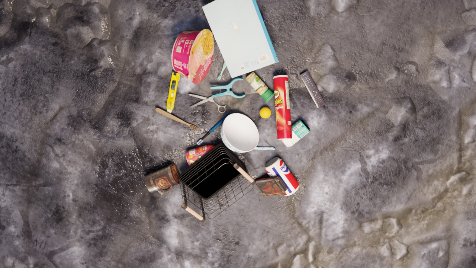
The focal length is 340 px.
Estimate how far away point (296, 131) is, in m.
1.17
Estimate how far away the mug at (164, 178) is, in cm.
126.3
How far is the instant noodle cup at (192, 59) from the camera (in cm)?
111.4
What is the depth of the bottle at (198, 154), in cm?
123.2
